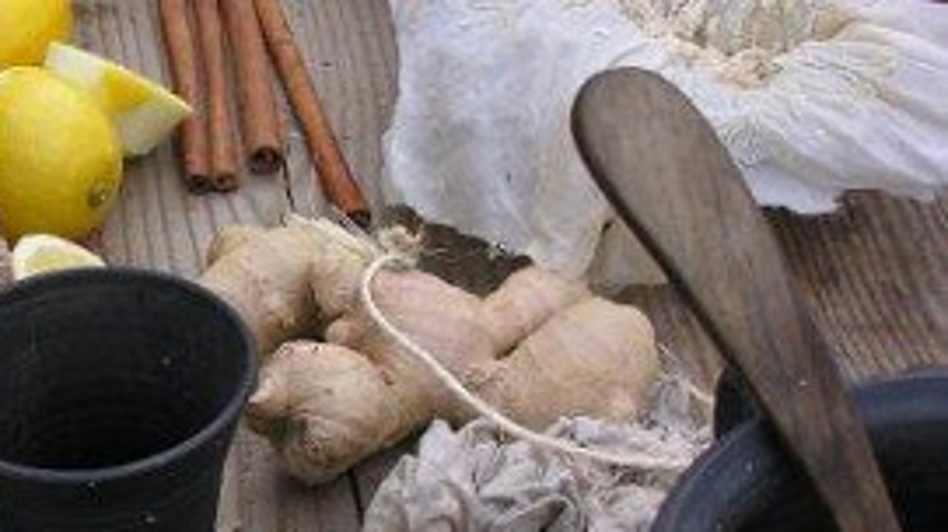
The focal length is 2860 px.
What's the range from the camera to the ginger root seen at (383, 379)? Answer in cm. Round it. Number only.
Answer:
97
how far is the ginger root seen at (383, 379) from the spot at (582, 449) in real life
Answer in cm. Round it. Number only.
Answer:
8
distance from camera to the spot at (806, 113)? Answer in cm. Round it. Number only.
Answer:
103
